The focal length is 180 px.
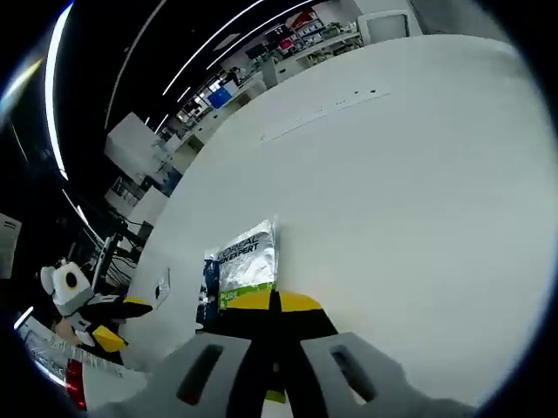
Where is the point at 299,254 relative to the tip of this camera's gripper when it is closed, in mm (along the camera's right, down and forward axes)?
(6, -18, 15)

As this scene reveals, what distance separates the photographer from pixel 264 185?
0.772 feet

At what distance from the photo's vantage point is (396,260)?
9.2cm

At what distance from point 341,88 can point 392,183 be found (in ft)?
0.90

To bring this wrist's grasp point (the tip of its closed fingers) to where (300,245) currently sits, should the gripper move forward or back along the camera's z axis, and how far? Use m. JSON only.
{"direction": "forward", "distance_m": 0.020}

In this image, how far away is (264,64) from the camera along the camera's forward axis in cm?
149.6

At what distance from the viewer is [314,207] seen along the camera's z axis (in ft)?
0.53

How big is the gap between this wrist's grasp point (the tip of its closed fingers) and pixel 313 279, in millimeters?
16

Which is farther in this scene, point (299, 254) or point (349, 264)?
point (299, 254)

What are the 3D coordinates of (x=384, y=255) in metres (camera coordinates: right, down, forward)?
(0.067, 0.030, 0.099)

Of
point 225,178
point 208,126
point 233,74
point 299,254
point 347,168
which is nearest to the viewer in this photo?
point 299,254

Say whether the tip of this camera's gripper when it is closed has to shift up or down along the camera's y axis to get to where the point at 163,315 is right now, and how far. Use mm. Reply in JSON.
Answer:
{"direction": "down", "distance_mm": 113}

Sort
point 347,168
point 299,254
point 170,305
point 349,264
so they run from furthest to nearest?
point 170,305 > point 347,168 > point 299,254 > point 349,264

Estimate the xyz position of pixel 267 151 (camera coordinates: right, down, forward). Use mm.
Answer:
(-18, -96, 297)

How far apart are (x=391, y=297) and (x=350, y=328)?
0.03 meters

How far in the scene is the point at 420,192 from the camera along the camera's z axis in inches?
4.12

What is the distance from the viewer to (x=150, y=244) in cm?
45.9

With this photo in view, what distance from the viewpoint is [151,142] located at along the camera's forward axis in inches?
127.77

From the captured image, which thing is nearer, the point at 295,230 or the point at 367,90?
the point at 295,230

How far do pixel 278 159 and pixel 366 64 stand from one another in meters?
0.37

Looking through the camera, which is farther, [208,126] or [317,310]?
[208,126]

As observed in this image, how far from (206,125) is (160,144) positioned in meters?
1.49

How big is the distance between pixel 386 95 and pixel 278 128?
210mm

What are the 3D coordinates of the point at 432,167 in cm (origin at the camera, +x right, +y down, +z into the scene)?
(12.4, -3.3, 10.6)

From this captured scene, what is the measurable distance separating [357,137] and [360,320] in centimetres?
18.0

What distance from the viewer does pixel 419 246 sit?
87mm

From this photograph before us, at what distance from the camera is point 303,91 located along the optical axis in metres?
0.41
